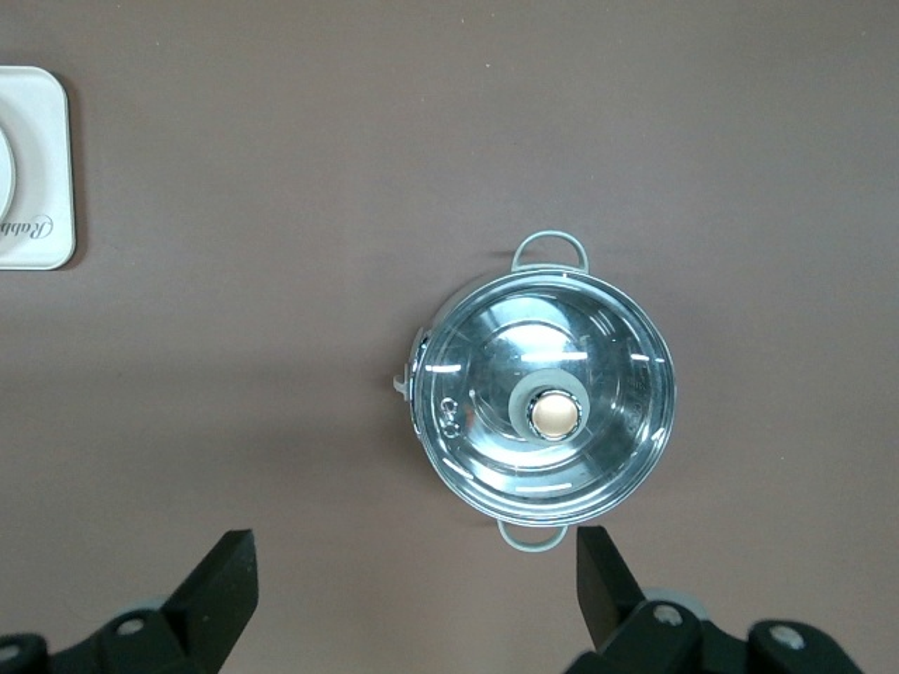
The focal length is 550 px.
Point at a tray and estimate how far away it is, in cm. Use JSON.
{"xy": [35, 169], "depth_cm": 59.3}
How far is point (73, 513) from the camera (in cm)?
63.7
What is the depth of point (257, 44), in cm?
58.8
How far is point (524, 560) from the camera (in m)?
0.642
